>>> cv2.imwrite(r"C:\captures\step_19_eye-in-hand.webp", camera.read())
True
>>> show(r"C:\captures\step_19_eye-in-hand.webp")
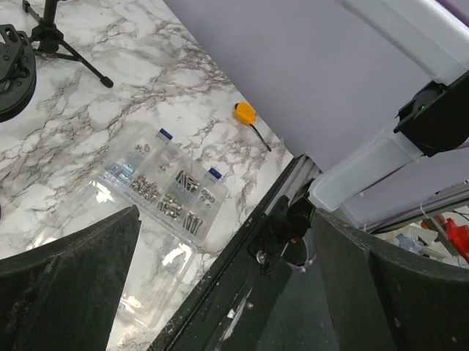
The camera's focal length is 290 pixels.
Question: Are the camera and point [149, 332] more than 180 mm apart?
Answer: Yes.

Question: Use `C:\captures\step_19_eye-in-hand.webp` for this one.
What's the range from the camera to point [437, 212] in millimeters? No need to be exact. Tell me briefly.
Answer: About 716 mm.

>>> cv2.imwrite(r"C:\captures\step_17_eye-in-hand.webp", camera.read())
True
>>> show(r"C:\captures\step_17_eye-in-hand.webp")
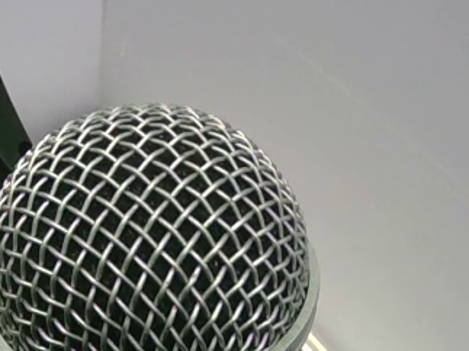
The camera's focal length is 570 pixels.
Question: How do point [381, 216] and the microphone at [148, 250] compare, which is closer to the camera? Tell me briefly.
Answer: the microphone at [148, 250]

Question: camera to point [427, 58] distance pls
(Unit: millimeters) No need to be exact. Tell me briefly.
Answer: Around 390 mm.

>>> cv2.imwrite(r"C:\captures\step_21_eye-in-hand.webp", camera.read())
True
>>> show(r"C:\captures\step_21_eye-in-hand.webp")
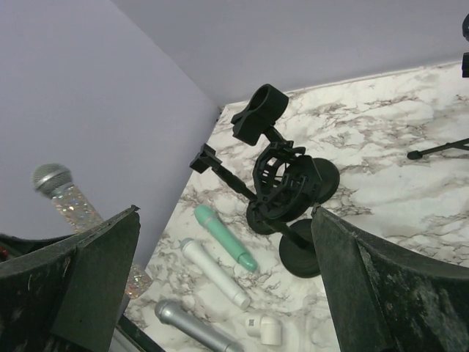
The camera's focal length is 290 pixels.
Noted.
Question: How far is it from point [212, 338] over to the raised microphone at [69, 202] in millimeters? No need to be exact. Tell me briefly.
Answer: Around 347 mm, point to point.

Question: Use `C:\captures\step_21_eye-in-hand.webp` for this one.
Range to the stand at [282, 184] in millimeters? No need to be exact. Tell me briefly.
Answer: Close to 335 mm.

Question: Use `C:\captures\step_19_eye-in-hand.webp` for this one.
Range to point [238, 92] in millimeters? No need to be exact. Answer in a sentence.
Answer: I'd estimate 795 mm.

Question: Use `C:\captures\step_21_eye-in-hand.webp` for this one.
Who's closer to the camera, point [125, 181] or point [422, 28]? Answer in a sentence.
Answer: Pretty sure it's point [422, 28].

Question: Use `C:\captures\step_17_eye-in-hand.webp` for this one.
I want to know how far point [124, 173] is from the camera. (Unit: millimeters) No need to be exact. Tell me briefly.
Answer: Around 78 mm.

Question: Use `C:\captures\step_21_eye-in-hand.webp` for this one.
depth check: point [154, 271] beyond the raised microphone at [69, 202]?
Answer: Yes.

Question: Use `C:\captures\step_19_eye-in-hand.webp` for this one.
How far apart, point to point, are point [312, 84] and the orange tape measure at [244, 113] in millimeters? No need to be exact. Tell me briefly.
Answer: Around 190 mm, point to point.

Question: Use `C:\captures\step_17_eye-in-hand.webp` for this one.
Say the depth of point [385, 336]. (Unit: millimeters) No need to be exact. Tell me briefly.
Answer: Maybe 498 mm.

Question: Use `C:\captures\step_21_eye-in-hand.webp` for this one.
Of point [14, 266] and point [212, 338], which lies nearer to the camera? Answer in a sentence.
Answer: The closer one is point [14, 266].

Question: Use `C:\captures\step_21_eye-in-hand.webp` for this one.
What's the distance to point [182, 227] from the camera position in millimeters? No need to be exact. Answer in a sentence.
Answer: That's 789 mm.

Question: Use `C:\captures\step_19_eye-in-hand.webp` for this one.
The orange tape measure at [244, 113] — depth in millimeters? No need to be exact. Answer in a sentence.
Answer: It's 738 mm away.

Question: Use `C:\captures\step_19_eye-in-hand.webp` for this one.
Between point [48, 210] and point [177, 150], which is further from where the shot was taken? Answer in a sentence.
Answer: That's point [177, 150].

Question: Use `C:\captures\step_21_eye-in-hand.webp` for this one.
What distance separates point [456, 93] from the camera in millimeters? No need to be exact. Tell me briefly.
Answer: Roughly 512 mm from the viewpoint.

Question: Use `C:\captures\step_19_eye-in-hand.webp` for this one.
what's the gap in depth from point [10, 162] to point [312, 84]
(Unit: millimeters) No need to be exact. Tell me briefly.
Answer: Just about 344 mm.

